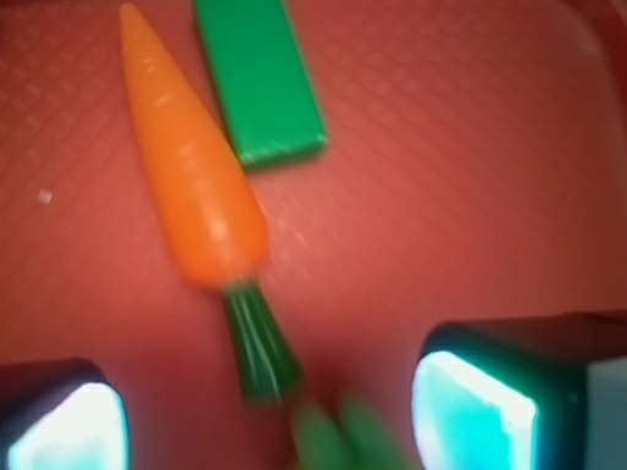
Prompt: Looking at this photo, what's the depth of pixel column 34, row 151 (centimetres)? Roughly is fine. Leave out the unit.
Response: 12

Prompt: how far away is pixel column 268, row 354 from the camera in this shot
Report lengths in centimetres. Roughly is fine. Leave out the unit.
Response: 11

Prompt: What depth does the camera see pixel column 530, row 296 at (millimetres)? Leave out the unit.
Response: 150

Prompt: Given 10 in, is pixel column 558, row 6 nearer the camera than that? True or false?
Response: true

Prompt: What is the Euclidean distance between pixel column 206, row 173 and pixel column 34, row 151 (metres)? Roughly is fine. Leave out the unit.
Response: 0.06

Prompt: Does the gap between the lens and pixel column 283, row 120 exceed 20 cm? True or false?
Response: false

